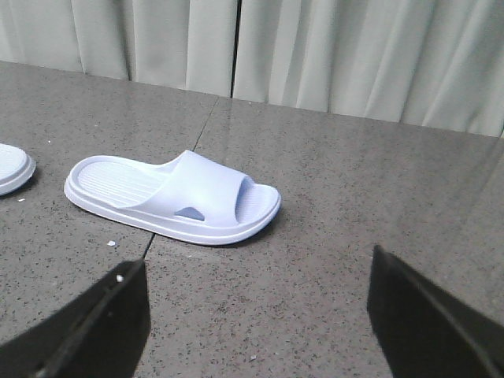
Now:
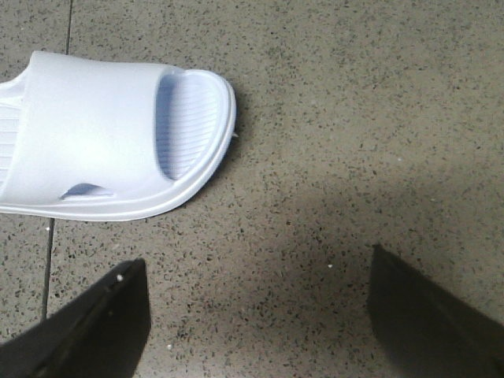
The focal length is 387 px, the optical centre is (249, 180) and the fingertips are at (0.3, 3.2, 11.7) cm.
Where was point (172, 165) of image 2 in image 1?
[239, 217]
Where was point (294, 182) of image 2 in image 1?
[306, 252]
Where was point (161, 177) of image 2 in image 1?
[233, 217]
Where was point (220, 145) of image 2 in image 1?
[268, 215]
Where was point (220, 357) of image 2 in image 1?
[244, 327]
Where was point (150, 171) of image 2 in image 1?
[230, 211]
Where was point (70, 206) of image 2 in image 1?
[175, 221]
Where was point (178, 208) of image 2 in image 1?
[233, 245]
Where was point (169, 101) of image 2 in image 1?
[244, 192]
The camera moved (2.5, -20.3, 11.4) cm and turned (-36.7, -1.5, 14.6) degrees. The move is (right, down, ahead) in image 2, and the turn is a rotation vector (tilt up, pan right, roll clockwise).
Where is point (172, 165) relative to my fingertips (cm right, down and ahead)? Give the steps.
Same point in image 1: (239, 217)
Lens distortion: small
Without the rotation = (239, 217) rotated by (36.7, 1.5, -14.6) degrees = (224, -51)
Parallax in y = -51 - 165 = -216 px
Pixels from centre = -51 - 180 = -231 px
Depth = (focal length * move down - pixels from centre * move ahead) / parallax = (387 * (-20.3) - (-231) * 11.4) / (-216) = (-7856.1 - (-2633.4)) / (-216) = -5222.7 / (-216) = 24.2 cm
Right of the camera = (x - centre x) * depth / focal length = (172 - 249) * 24.2 / 387 = -4.8 cm
Down from the camera = (y - centre y) * depth / focal length = (165 - 180) * 24.2 / 387 = -0.9 cm
From the fingertips = (right, down, depth) - fingertips = (-4.8, -0.9, 24.2) - (0.3, 3.2, 11.7) = (-5.1, -4.1, 12.5) cm
Would the fingertips close on that exact spot? no
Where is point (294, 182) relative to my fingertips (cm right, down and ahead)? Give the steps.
Same point in image 1: (306, 252)
Lens distortion: small
Without the rotation = (306, 252) rotated by (36.7, 1.5, -14.6) degrees = (307, -29)
Parallax in y = -29 - 182 = -211 px
Pixels from centre = -29 - 180 = -209 px
Depth = (focal length * move down - pixels from centre * move ahead) / parallax = (387 * (-20.3) - (-209) * 11.4) / (-211) = (-7856.1 - (-2382.6)) / (-211) = -5473.5 / (-211) = 25.9 cm
Right of the camera = (x - centre x) * depth / focal length = (294 - 249) * 25.9 / 387 = 3.0 cm
Down from the camera = (y - centre y) * depth / focal length = (182 - 180) * 25.9 / 387 = 0.1 cm
From the fingertips = (right, down, depth) - fingertips = (3.0, 0.1, 25.9) - (0.3, 3.2, 11.7) = (2.7, -3.1, 14.2) cm
Would the fingertips close on that exact spot? no
